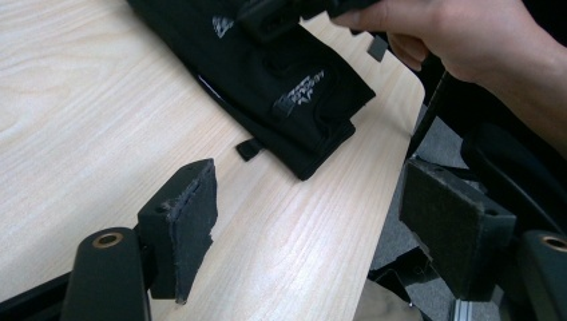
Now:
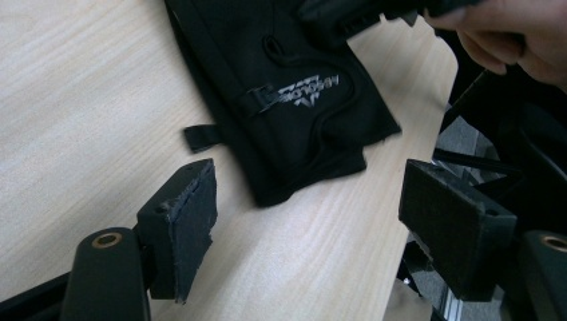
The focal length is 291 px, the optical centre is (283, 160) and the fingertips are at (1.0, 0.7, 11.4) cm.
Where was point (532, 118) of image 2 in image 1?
[488, 135]
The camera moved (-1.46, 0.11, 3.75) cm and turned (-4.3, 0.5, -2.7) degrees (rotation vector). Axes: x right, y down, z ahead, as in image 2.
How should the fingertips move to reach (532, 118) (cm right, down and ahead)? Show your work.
In image 1: (488, 135)
Lens distortion: small
Corrected for the turn = (488, 135) rotated by (4.3, -0.5, 2.7) degrees = (487, 123)
Parallax in x = 487 - 532 = -45 px
Pixels from centre = 487 - 283 = 204 px
Depth = (focal length * move right - pixels from centre * move ahead) / parallax = (291 * (-1.46) - 204 * 3.75) / (-45) = (-424.86 - 765) / (-45) = -1189.86 / (-45) = 26.4 cm
Right of the camera ~ 22.8 cm
Down from the camera ~ -3.9 cm
From the fingertips = (right, down, depth) - fingertips = (22.8, -3.9, 26.4) - (1.0, 0.7, 11.4) = (21.8, -4.6, 15.0) cm
Between the fingers? no
